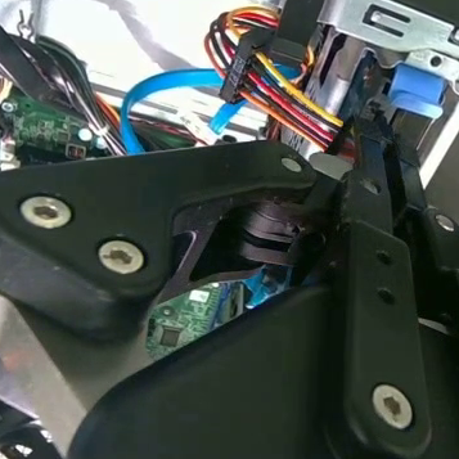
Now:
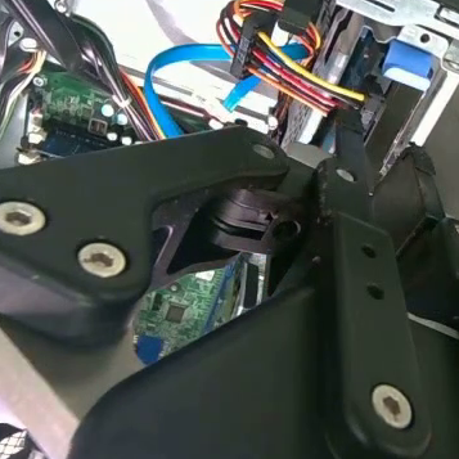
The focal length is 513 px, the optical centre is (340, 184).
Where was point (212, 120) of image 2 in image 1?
[198, 142]
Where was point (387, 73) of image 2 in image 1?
[393, 101]
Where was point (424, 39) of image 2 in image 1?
[435, 62]
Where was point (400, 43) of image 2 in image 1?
[408, 67]
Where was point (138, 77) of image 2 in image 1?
[116, 97]
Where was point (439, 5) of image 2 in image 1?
[453, 27]
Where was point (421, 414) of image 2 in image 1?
on the gripper
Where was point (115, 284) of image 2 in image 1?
on the gripper
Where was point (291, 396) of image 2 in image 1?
on the gripper
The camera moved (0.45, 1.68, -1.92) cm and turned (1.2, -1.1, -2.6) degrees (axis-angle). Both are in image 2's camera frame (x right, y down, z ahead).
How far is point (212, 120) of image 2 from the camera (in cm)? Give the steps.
In image 1: (198, 142)
Lens distortion: small
With the camera's turn undone = (198, 142) rotated by (-1.2, 1.1, 2.6) degrees = (211, 147)
Parallax in y = 147 − 120 = 27 px
Pixels from centre = 147 − 184 = -37 px
Depth = (focal length × move down − pixels from centre × move ahead) ÷ parallax = (513 × 1.68 − (-37) × (-1.92)) ÷ 27 = (861.84 − 71.04) ÷ 27 = 790.8 ÷ 27 = 29.3 cm
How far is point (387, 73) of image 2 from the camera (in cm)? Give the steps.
In image 1: (393, 101)
Lens distortion: small
With the camera's turn undone = (393, 101) rotated by (-1.2, 1.1, 2.6) degrees = (406, 115)
Parallax in y = 115 − 73 = 42 px
Pixels from centre = 115 − 184 = -69 px
Depth = (focal length × move down − pixels from centre × move ahead) ÷ parallax = (513 × 1.68 − (-69) × (-1.92)) ÷ 42 = (861.84 − 132.48) ÷ 42 = 729.36 ÷ 42 = 17.4 cm
